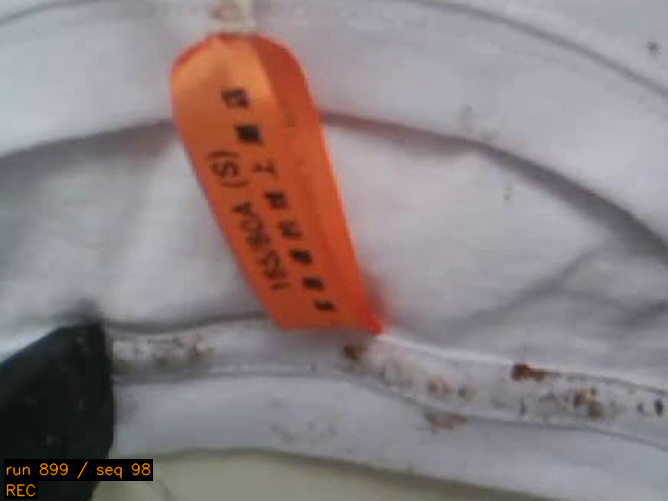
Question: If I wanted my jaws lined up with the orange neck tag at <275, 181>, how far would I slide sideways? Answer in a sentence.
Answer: Compared with the fingertips, the orange neck tag at <275, 181> sits off to the side by 1.8 cm to the left.

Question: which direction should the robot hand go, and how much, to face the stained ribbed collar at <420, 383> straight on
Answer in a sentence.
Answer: Lining up the fingers on the stained ribbed collar at <420, 383> means moving them 0.1 cm to the right and 0.2 cm down.

